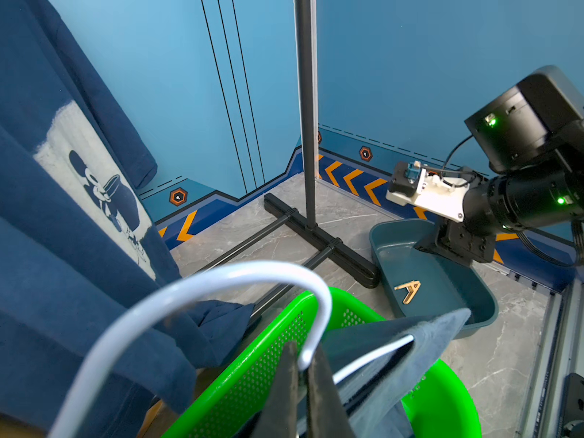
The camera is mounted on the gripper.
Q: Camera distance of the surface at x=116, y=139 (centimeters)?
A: 41.1 centimeters or so.
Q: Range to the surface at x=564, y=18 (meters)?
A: Depth: 0.342 meters.
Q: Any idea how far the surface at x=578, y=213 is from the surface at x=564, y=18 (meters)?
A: That's roughly 0.357 meters.
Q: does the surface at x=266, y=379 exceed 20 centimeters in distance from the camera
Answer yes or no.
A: yes
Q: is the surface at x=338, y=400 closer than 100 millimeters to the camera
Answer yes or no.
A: yes
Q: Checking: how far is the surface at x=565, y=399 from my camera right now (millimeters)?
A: I'd estimate 342 millimeters.
